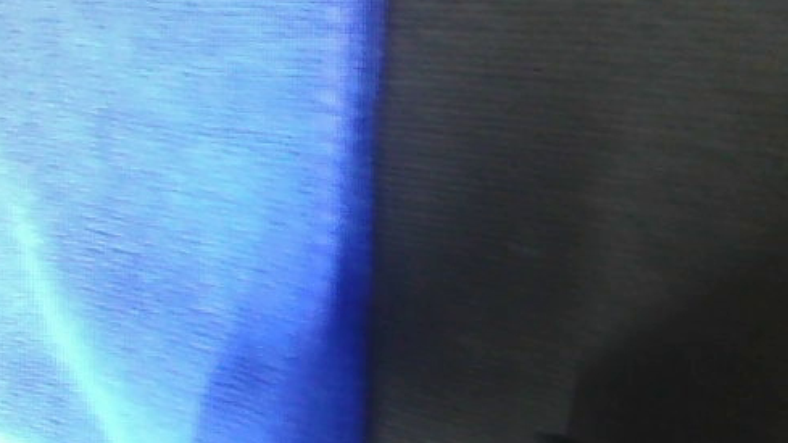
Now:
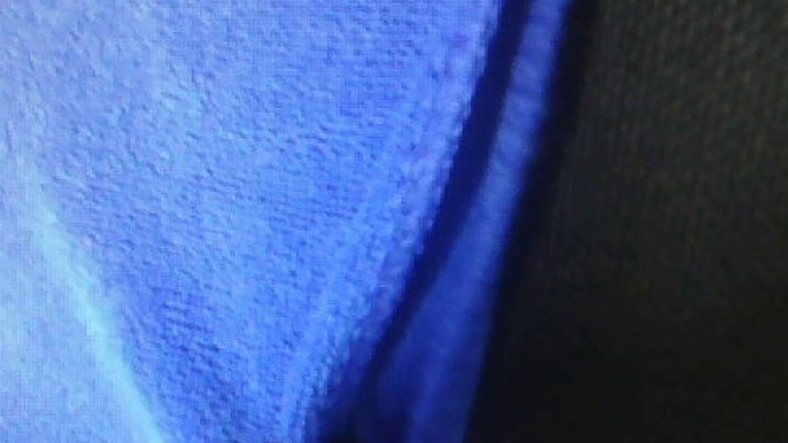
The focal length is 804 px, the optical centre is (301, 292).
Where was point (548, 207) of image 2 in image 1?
[379, 138]
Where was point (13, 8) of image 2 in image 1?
out of view
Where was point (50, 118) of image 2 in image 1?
[6, 66]
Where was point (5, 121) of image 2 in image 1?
out of view
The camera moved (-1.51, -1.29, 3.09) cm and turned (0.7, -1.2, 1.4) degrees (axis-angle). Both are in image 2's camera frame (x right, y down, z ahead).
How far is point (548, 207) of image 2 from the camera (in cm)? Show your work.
In image 1: (379, 138)
Lens distortion: small
Corrected for the turn = (379, 138) rotated by (-0.7, 1.2, -1.4) degrees = (392, 146)
Parallax in x = 392 - 548 = -156 px
Pixels from centre = 392 - 301 = 91 px
Depth = (focal length · move right - pixels from centre · move ahead) / parallax = (804 · (-1.51) - 91 · 3.09) / (-156) = (-1214.04 - 281.19) / (-156) = -1495.23 / (-156) = 9.6 cm
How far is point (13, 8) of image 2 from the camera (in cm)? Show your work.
In image 1: out of view, so can't triangulate
Estimated depth ≈ 12.5 cm
